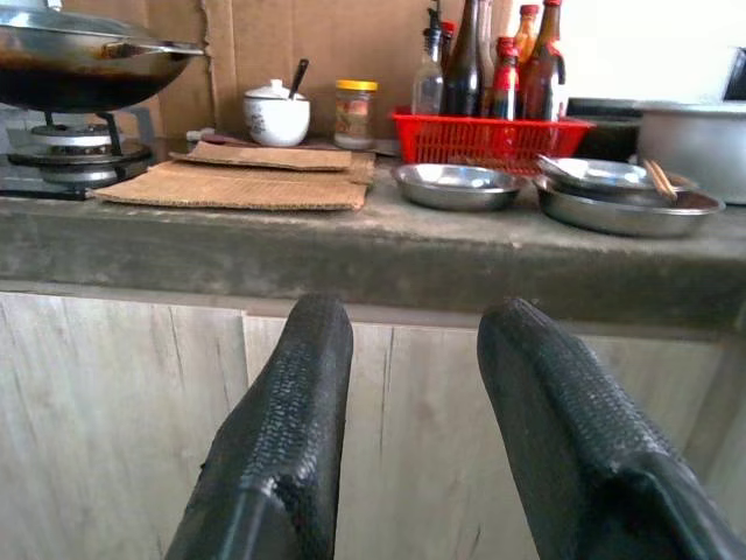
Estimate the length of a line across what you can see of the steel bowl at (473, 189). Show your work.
Real span ≈ 13.0 cm
Edge pixels: (398, 182), (516, 193)
Span in the image = √((516 - 398)² + (193 - 182)²) = 119 px
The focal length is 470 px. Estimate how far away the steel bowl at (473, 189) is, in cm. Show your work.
Depth = focal length · real span / span in the image = 470 · 13.0 / 119 = 51.3 cm
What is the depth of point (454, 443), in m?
0.518
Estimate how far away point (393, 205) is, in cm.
52.4
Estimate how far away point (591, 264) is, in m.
0.427
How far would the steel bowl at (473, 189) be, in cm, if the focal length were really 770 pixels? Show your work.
Depth = focal length · real span / span in the image = 770 · 13.0 / 119 = 84.1 cm
